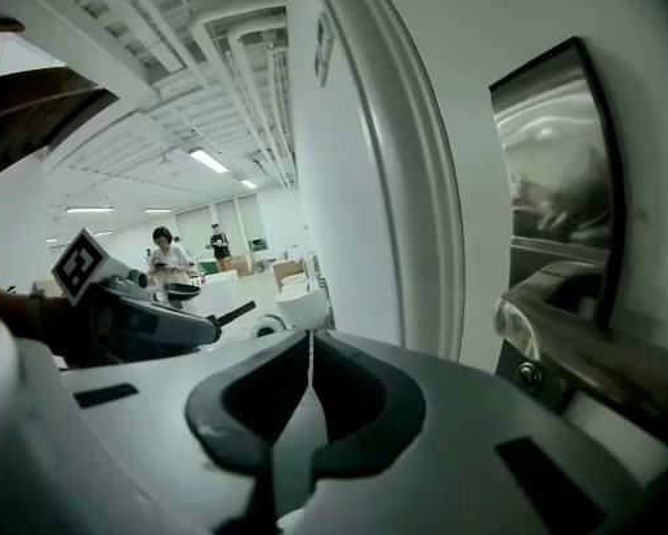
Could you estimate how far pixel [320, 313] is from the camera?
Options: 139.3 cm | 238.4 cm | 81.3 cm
238.4 cm
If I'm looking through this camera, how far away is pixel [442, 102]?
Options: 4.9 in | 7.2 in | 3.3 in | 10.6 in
4.9 in
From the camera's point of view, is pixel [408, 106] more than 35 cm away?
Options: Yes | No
No
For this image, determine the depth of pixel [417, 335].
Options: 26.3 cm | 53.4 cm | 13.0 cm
26.3 cm
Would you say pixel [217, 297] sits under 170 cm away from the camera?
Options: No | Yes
No
